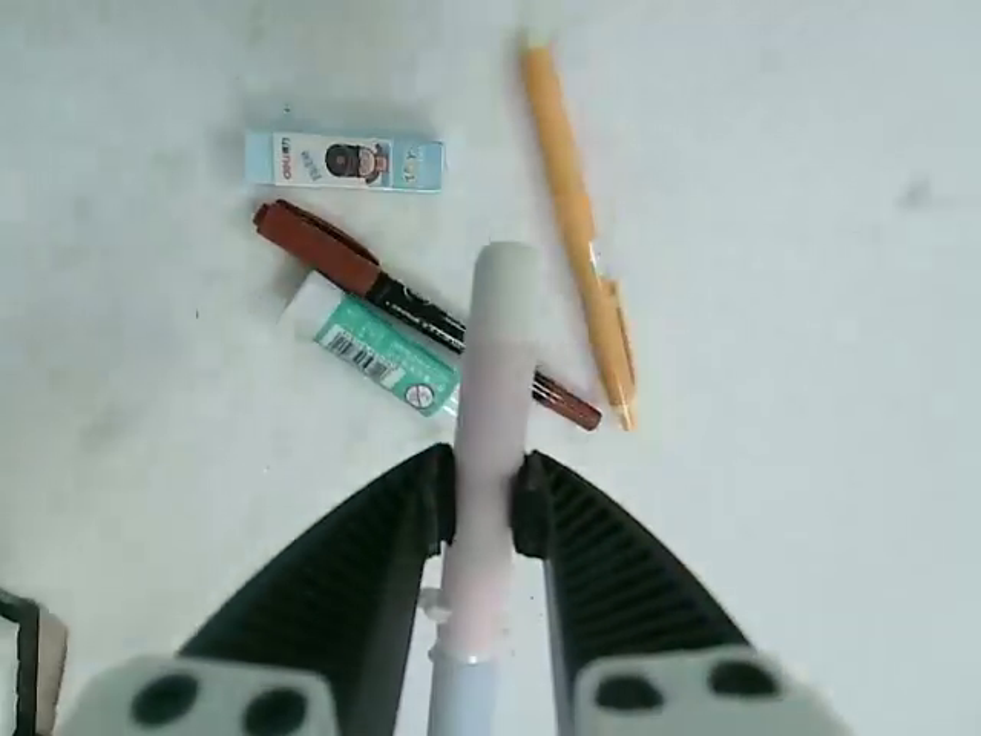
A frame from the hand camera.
Is a right pan the correct fix for the small blue box at x=284, y=160 being off-centre? No
If the small blue box at x=284, y=160 were pushed directly toward the centre of the photo, which way would it move in the image, right or left? Right
